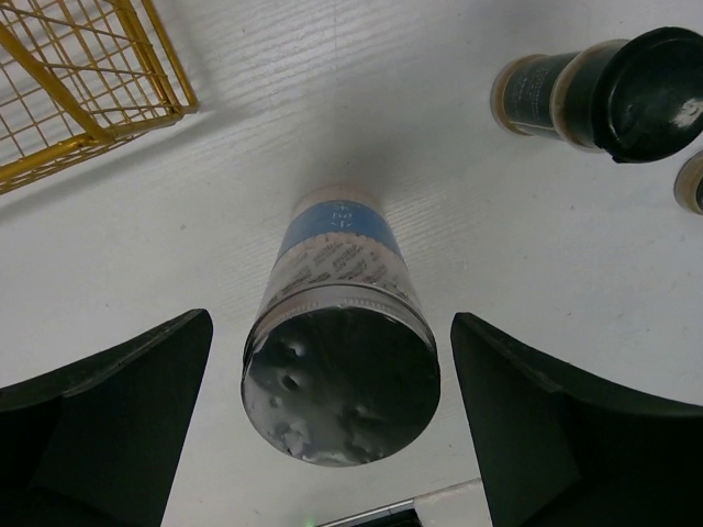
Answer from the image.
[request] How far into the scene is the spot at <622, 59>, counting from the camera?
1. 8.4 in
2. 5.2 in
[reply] 2.
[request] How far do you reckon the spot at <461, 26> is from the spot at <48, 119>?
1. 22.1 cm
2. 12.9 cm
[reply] 1.
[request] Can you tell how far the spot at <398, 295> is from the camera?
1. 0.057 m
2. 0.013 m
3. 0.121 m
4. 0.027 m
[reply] 3.
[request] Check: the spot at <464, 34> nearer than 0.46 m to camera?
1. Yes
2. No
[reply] 1.
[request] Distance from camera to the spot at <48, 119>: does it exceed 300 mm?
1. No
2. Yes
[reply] 1.
